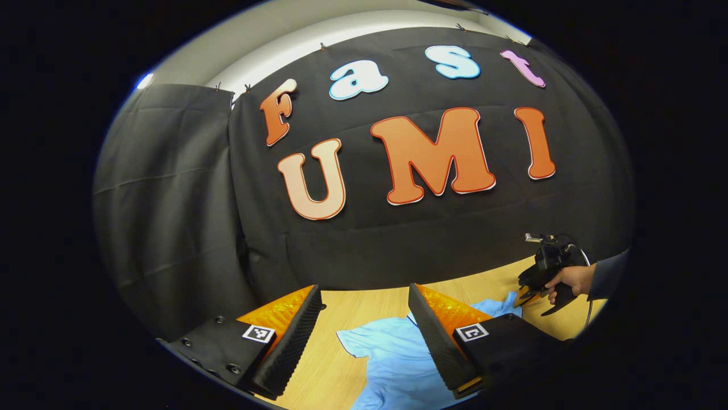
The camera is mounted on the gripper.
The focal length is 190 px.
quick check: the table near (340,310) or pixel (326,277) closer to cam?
the table near (340,310)
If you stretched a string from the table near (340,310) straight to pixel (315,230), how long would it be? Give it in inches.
about 14.6 inches
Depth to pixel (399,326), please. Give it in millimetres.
about 419 millimetres
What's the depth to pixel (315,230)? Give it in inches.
about 27.6 inches
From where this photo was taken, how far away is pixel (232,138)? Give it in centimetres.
about 74.0 centimetres
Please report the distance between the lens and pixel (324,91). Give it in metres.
about 0.610 metres
